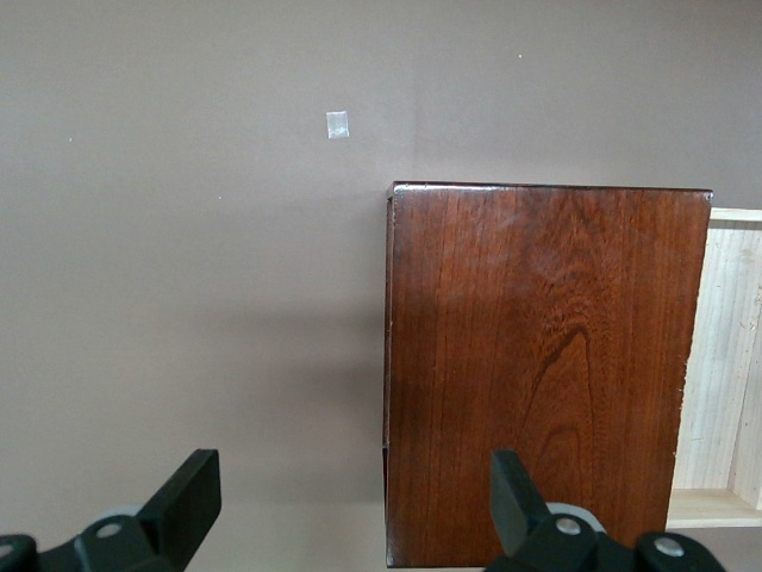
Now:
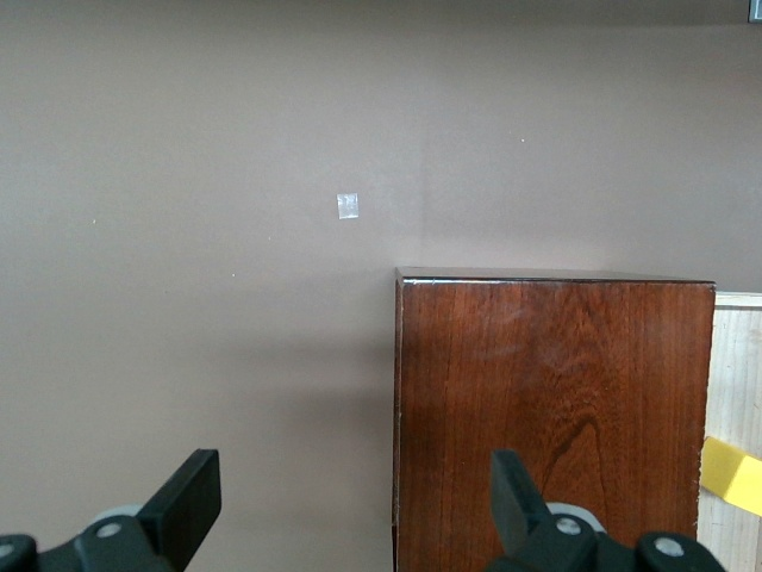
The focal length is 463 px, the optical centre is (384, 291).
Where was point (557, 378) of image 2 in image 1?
[549, 287]
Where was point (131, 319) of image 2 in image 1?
[115, 244]
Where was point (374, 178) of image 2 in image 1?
[365, 95]
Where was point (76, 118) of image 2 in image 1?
[42, 24]
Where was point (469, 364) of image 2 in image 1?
[461, 271]
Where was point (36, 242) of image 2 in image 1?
[9, 161]
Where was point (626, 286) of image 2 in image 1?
[623, 193]
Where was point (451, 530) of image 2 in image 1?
[441, 437]
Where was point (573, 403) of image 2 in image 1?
[564, 312]
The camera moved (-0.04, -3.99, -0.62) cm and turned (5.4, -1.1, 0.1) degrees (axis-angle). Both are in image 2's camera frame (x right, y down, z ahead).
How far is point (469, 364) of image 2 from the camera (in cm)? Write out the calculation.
Match in image 1: (461, 271)
Lens distortion: small
Without the rotation = (461, 271) rotated by (-5.4, 1.1, -0.1) degrees = (470, 315)
Disparity in y = 315 - 364 = -49 px
Pixels from centre = 315 - 291 = 24 px
Depth = (focal length * move down - pixels from centre * move ahead) / disparity = (463 * (-3.99) - 24 * (-0.62)) / (-49) = (-1847.37 - (-14.88)) / (-49) = -1832.49 / (-49) = 37.4 cm
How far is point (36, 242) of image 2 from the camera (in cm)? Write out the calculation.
Match in image 1: (9, 161)
Lens distortion: small
Without the rotation = (9, 161) rotated by (-5.4, 1.1, -0.1) degrees = (31, 209)
Disparity in y = 209 - 242 = -33 px
Pixels from centre = 209 - 291 = -82 px
Depth = (focal length * move down - pixels from centre * move ahead) / disparity = (463 * (-3.99) - (-82) * (-0.62)) / (-33) = (-1847.37 - 50.84) / (-33) = -1898.21 / (-33) = 57.5 cm
